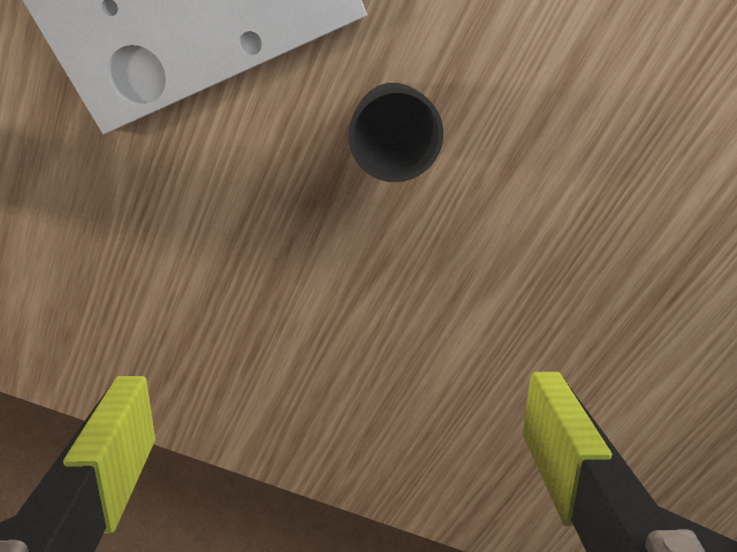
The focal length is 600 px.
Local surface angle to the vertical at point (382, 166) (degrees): 4 deg
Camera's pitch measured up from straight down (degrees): 26 deg
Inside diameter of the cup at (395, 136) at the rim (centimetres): 4.4 cm
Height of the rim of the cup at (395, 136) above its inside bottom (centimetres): 5.3 cm
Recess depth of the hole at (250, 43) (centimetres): 0.5 cm
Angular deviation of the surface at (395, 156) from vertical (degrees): 7 deg
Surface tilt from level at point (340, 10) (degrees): 0 deg
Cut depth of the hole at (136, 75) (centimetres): 0.5 cm
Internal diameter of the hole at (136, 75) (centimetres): 3.3 cm
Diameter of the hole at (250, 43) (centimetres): 1.3 cm
